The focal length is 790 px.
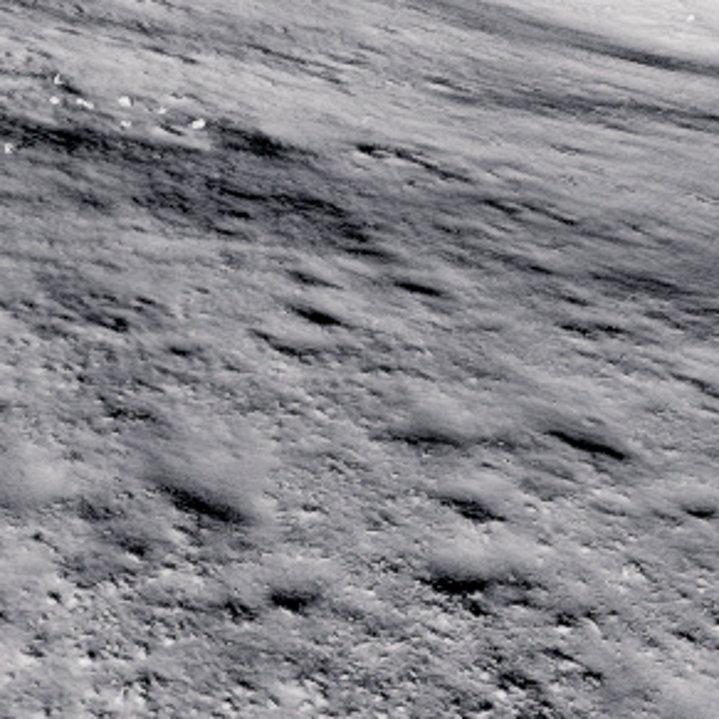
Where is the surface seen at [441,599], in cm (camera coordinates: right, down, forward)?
(65, 189, 606)

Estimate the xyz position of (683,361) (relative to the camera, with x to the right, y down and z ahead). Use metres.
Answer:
(4.38, 0.05, 10.46)

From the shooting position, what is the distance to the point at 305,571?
6.19m

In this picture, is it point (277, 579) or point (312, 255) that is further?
point (312, 255)

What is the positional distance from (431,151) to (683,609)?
15218 mm

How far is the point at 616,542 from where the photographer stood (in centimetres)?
690

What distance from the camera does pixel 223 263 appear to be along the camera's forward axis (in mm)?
11783

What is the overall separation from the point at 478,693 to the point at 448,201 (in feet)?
39.6

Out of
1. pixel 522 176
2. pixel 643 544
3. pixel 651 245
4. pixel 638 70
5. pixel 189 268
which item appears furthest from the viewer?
pixel 638 70

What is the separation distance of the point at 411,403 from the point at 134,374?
9.89 feet

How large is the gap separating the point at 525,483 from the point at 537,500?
0.28 meters

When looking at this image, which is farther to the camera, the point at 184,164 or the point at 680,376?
the point at 184,164

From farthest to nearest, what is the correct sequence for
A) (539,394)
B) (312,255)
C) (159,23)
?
(159,23) → (312,255) → (539,394)

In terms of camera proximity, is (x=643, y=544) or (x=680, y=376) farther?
(x=680, y=376)

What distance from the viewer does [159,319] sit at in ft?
32.5

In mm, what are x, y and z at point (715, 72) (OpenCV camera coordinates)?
(21737, -17265, 48403)

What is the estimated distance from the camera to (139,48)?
2692 centimetres

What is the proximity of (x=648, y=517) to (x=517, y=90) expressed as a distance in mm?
25015

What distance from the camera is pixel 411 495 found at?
23.7ft

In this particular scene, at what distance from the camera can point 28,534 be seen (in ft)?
20.6

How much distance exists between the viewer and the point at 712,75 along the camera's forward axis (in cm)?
4578

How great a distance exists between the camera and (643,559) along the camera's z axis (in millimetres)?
6719

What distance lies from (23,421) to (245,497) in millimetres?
2386
